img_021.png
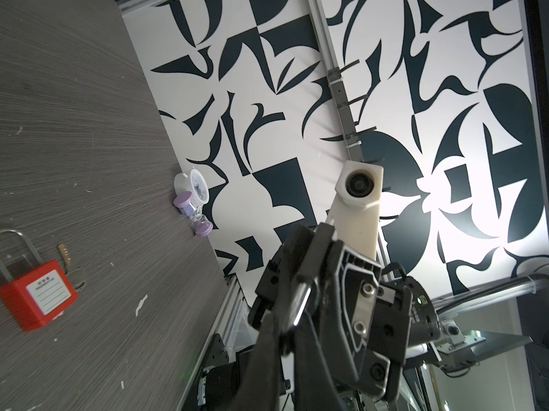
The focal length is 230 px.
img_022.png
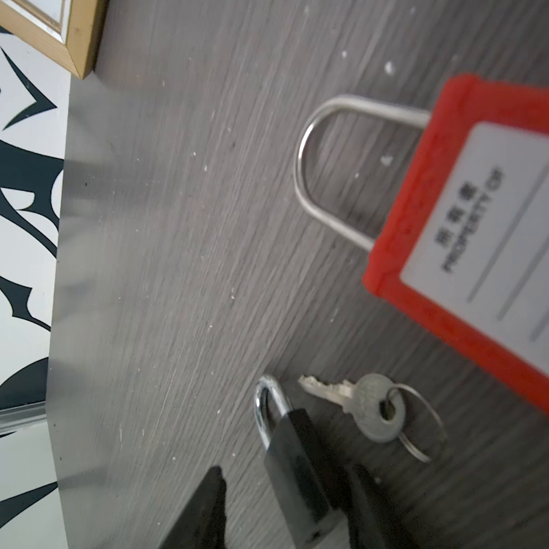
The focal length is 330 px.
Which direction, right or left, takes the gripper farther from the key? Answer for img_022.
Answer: left
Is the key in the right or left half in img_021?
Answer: left
